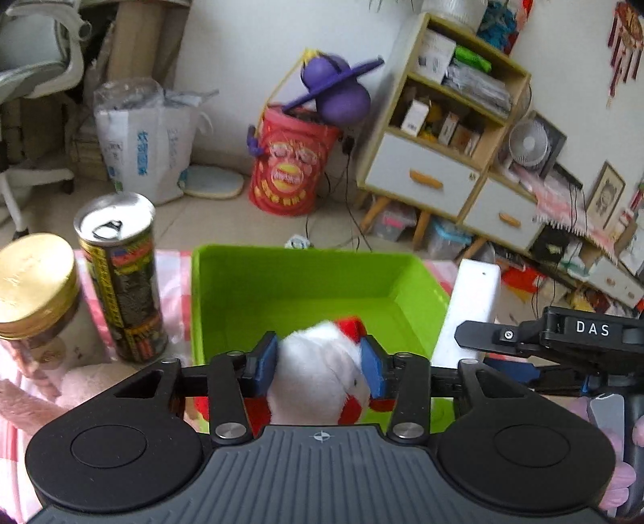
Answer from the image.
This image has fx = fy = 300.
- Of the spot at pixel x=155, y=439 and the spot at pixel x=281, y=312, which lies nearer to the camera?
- the spot at pixel x=155, y=439
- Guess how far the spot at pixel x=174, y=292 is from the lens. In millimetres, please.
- approx. 279 millimeters
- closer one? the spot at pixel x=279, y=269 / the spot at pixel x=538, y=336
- the spot at pixel x=538, y=336
